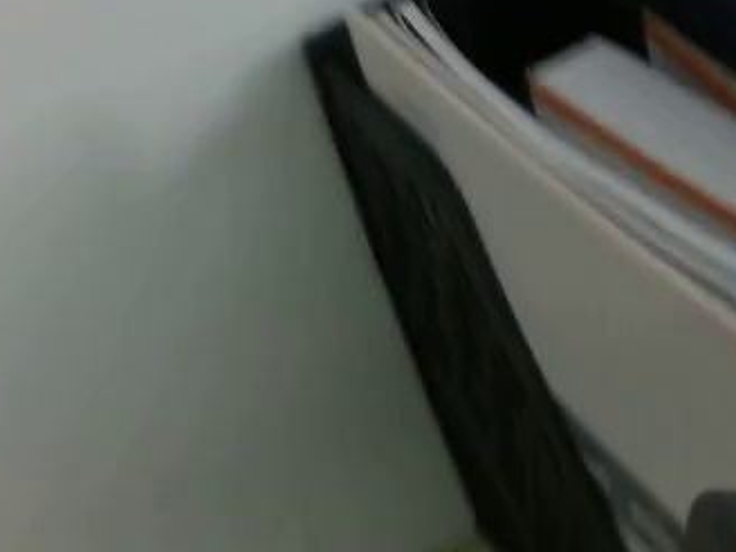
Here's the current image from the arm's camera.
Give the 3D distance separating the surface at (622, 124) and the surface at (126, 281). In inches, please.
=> 7.2 in
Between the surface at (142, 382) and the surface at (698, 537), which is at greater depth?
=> the surface at (142, 382)
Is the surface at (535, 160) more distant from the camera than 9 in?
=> yes
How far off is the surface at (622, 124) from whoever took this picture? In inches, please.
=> 15.4 in
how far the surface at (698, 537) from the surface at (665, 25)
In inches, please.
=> 13.5 in
